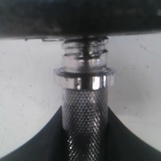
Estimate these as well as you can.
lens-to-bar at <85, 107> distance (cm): 8.1
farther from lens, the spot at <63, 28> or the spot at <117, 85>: spot at <117, 85>
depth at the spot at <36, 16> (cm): 6.0
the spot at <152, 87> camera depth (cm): 14.0
